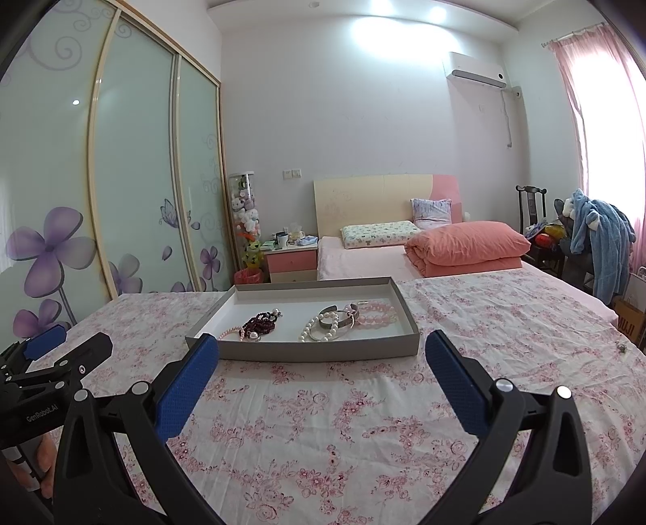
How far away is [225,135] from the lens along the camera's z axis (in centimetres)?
214.6

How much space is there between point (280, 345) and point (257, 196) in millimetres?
2242

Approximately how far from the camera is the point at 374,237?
1.91m

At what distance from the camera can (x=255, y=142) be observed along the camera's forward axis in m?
2.17

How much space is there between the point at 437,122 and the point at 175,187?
8.086 ft

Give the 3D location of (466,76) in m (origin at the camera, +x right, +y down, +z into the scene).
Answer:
(1.568, -2.020, 1.785)

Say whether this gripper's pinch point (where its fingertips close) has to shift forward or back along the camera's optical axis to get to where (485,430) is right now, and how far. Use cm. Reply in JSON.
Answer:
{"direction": "back", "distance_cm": 8.1}

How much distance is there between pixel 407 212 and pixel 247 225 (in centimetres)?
150.7

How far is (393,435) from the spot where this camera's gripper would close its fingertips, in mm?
146

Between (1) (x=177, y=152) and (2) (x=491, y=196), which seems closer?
(1) (x=177, y=152)

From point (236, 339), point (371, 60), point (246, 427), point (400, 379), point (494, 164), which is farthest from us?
point (494, 164)

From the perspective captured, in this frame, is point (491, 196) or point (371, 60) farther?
point (491, 196)

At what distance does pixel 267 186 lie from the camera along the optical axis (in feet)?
7.54

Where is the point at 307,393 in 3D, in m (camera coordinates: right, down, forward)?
(-0.016, 0.145, 0.249)

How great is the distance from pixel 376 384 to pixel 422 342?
102mm

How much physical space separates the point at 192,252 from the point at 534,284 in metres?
1.86

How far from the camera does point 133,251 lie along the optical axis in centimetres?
103.6

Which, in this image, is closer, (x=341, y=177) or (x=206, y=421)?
(x=206, y=421)

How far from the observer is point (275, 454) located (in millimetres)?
171

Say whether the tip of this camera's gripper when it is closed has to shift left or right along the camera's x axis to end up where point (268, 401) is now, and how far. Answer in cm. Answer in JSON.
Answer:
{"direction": "left", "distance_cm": 6.1}

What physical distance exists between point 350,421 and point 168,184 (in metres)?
1.69

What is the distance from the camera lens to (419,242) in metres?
1.37

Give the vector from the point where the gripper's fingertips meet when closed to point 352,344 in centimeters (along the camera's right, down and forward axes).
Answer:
(3.4, 6.1, 15.6)

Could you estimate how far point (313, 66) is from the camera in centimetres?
194.0

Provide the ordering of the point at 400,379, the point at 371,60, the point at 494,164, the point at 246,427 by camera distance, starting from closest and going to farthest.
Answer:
the point at 246,427, the point at 400,379, the point at 371,60, the point at 494,164

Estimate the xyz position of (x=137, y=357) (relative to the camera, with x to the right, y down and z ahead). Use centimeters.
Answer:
(-30.4, 15.6, 30.2)

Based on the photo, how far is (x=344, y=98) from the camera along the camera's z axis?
2.05 meters
